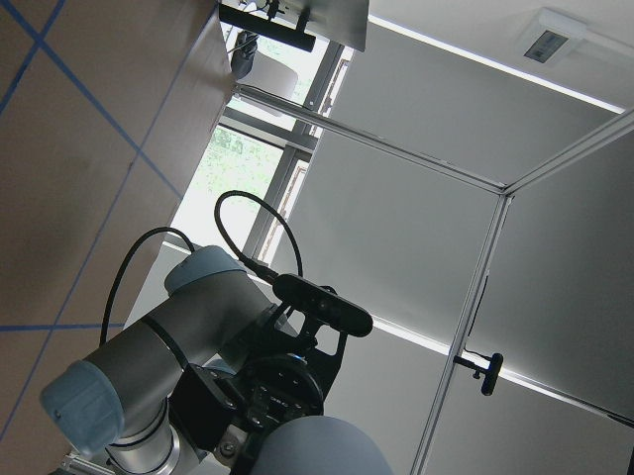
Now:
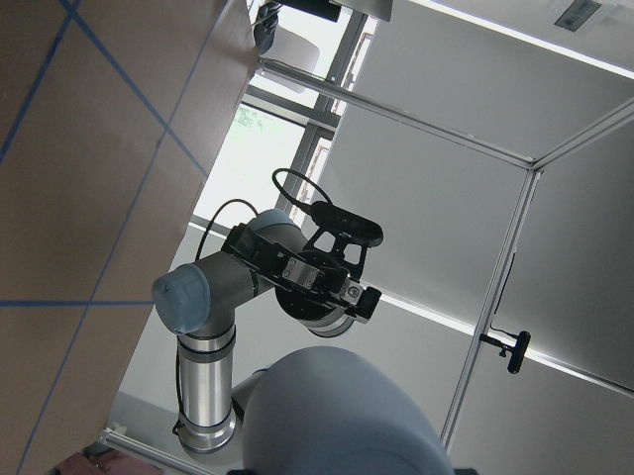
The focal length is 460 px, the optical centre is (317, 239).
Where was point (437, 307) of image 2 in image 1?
[412, 328]
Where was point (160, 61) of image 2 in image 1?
[133, 87]
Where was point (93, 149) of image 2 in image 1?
[60, 174]
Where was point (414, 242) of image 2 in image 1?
[390, 264]
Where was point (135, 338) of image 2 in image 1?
hidden
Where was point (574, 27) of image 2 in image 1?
[543, 58]
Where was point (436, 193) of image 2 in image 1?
[411, 216]
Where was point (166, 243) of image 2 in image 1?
[137, 266]
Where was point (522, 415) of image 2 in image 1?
[496, 437]
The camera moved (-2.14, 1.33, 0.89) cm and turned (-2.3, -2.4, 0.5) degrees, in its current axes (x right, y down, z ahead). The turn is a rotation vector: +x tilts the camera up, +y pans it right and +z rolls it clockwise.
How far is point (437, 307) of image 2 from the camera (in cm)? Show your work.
In image 1: (412, 328)
Lens distortion: small
With the camera's turn undone = (412, 328) rotated by (2.3, 2.4, -0.5) degrees = (432, 309)
Parallax in x = 432 − 437 = -5 px, too small to triangulate
Depth ≈ 261.4 cm
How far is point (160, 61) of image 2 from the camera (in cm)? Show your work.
In image 1: (133, 87)
Lens distortion: small
With the camera's turn undone = (133, 87) rotated by (2.3, 2.4, -0.5) degrees = (151, 70)
Parallax in x = 151 − 160 = -9 px, too small to triangulate
Depth ≈ 86.0 cm
